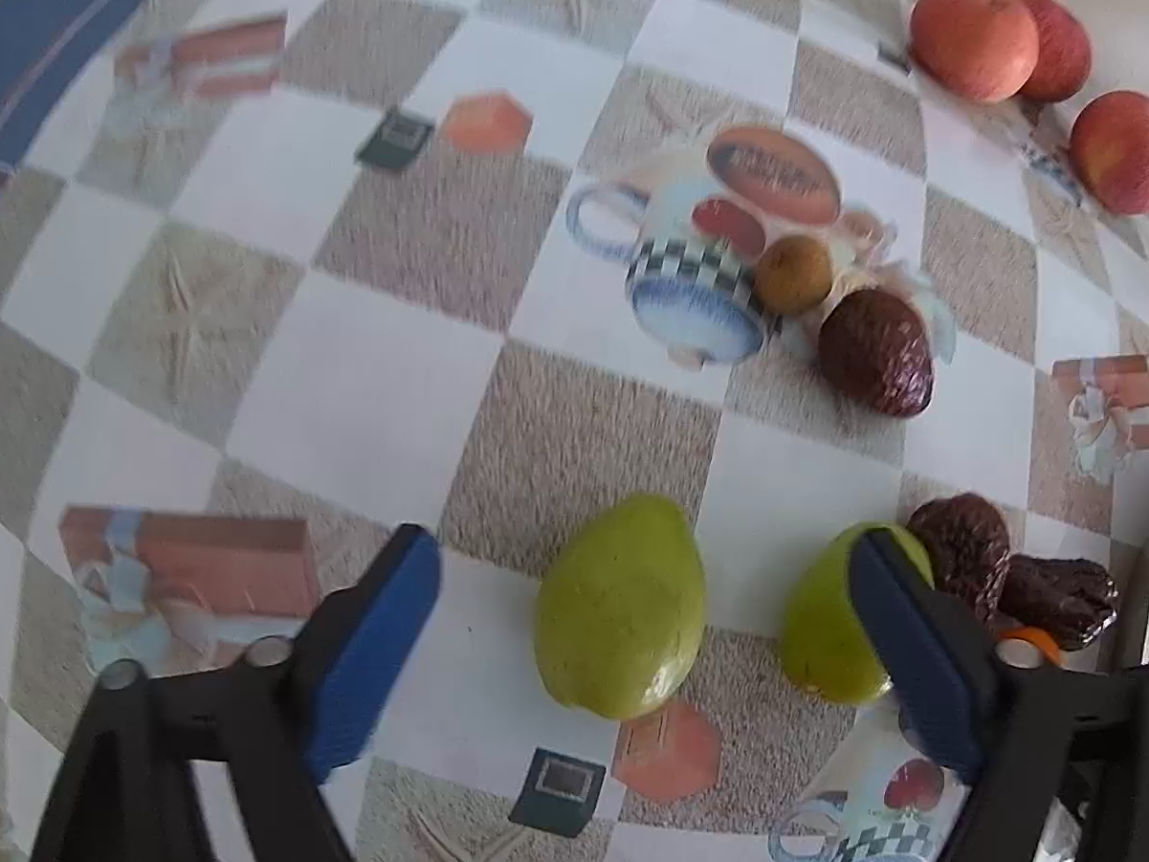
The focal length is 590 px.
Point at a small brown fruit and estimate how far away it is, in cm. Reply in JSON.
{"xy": [792, 278], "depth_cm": 16.8}
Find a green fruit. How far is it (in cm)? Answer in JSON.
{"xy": [622, 598], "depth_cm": 11.3}
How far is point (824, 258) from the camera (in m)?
0.168
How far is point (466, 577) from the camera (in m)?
0.136
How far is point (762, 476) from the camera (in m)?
0.163
